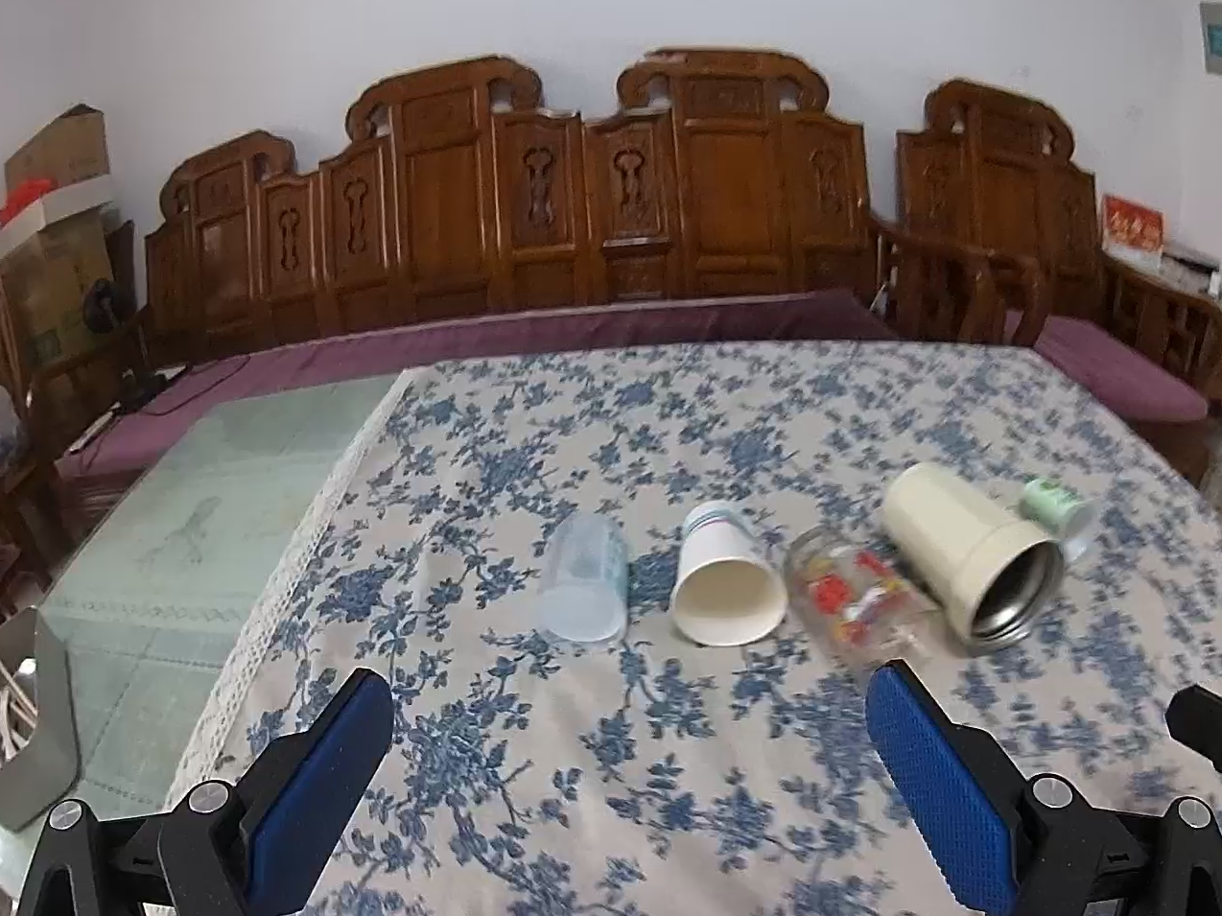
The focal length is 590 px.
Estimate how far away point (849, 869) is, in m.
0.240
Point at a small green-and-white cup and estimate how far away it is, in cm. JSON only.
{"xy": [1058, 509], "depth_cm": 38.0}
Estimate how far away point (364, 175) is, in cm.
123.5
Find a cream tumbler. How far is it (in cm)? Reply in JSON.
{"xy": [969, 556], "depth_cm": 32.2}
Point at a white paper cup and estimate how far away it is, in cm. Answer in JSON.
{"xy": [726, 576], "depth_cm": 35.0}
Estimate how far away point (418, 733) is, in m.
0.324
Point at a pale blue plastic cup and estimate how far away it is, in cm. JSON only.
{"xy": [584, 576], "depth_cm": 36.8}
